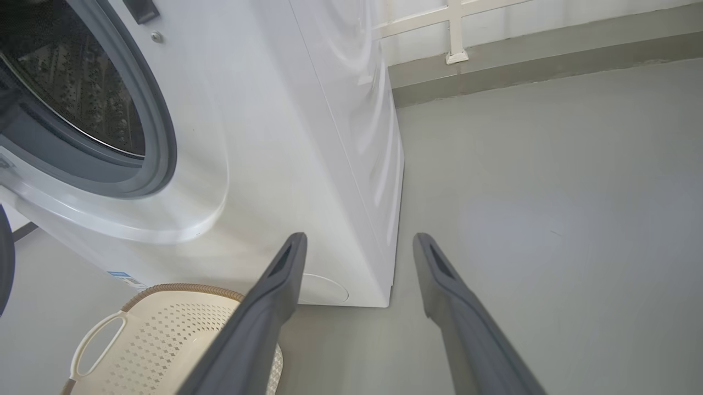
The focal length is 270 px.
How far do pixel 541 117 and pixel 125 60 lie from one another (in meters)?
0.82

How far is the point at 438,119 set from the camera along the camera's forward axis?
818 millimetres

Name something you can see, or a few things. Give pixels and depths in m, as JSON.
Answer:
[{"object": "white rail", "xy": [456, 33], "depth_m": 0.835}, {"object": "round white cap", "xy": [324, 288], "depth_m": 0.393}, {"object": "basket", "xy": [165, 340], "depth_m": 0.476}]

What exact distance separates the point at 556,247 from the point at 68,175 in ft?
2.35

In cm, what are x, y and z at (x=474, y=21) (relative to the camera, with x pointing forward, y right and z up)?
(86.5, 40.7, 57.3)

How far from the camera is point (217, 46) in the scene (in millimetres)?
172

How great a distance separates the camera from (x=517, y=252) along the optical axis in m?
0.44

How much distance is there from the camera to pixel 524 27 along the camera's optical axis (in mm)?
857

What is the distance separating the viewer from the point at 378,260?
1.208 ft

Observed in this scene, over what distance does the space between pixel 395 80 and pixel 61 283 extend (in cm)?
123.5

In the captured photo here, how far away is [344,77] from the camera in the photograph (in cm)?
29.0

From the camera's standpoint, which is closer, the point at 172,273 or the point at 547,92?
the point at 172,273

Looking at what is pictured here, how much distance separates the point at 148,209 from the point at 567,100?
95.9cm

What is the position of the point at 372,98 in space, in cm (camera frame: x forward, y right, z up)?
(40.1, 3.3, 14.7)

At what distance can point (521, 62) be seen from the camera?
2.580ft

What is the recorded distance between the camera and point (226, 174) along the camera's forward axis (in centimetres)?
27.4

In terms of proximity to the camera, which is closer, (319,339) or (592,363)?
(592,363)

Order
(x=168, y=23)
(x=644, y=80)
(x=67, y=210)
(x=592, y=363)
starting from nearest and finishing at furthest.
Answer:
1. (x=168, y=23)
2. (x=592, y=363)
3. (x=67, y=210)
4. (x=644, y=80)
